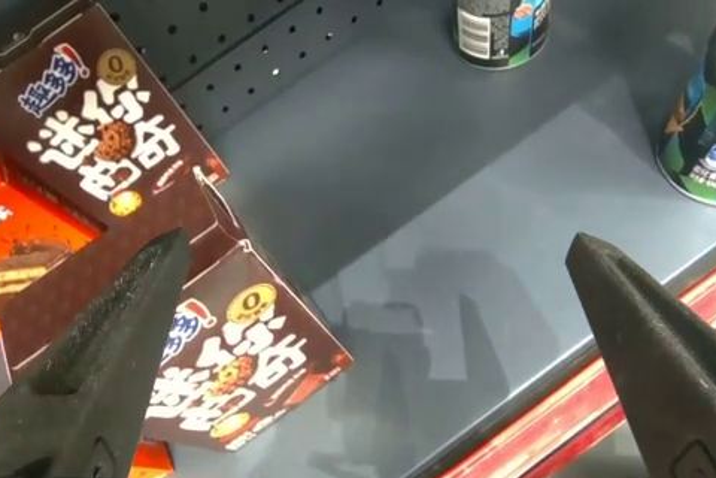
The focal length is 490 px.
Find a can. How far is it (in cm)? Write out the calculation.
Position in the image: (500, 24)
Endpoints: (455, 35), (546, 35)
Size in the image = 546 − 455 = 91 px
Physical size ≈ 6.1 cm
Depth = focal length × physical size / size in the image = 490 × 6.1 / 91 = 32.8 cm
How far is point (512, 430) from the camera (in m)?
0.26
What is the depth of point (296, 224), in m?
0.34
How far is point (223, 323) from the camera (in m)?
0.18
